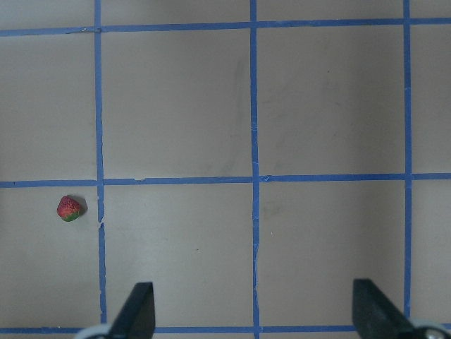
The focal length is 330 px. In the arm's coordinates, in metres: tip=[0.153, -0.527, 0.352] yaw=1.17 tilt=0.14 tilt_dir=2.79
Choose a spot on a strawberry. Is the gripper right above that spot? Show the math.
Strawberry: pixel (69, 208)
Spot straight below the gripper: (238, 215)
Error right in the image ≈ -0.253 m
Error up in the image ≈ 0.019 m
Image right, in the arm's axes = (cos(yaw), sin(yaw)) = (cos(1.17), sin(1.17)) = (0.390, 0.921)
Image up, in the arm's axes = (-sin(yaw), cos(yaw)) = (-0.921, 0.390)
Move = error right × image right + error up × image up = -0.253 × (0.390, 0.921) + 0.019 × (-0.921, 0.390) = (-0.116, -0.226) m
Target = tip + move = (0.153, -0.527) + (-0.116, -0.226) = (0.037, -0.753) m
Distance to move = √((-0.116)² + (-0.226)²) = 0.254 m
Lined up (within 0.02 m)? 0.254 ≥ 0.02, so no
